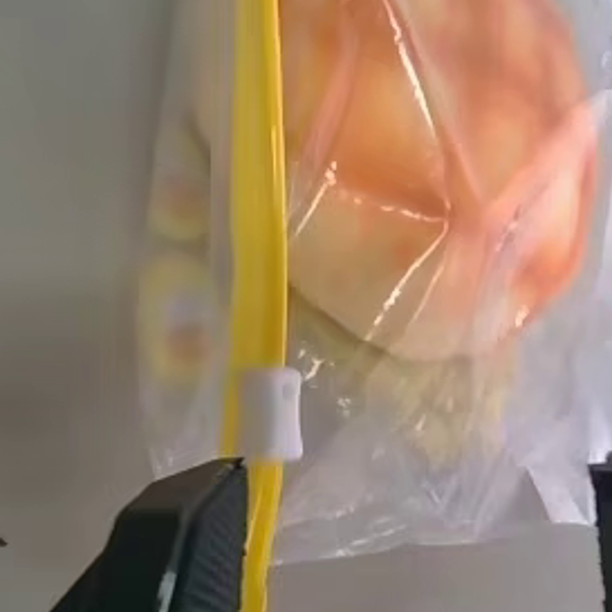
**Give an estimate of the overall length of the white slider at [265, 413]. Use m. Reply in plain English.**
The span of the white slider at [265, 413] along its longest direction is 0.011 metres.

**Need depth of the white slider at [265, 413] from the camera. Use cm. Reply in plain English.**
The camera is separated from the white slider at [265, 413] by 10.5 centimetres.

